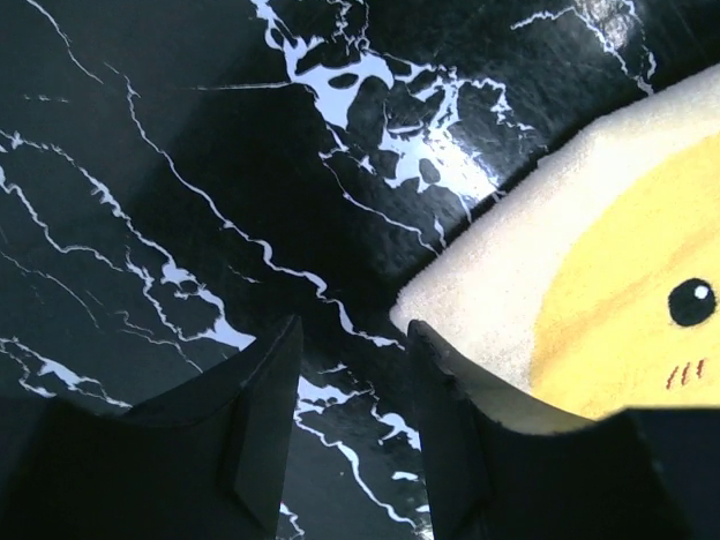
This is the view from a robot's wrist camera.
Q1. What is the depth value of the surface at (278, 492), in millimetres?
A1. It's about 111 mm away.

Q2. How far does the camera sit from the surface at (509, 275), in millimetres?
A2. It's roughly 173 mm from the lens.

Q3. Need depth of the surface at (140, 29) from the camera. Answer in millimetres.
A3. Close to 145 mm.

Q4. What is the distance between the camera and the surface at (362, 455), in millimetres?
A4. About 197 mm from the camera.

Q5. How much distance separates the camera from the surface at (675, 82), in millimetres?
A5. The camera is 156 mm from the surface at (675, 82).

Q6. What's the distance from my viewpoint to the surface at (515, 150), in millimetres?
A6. Depth: 161 mm.

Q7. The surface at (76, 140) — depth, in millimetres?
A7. Maybe 154 mm.

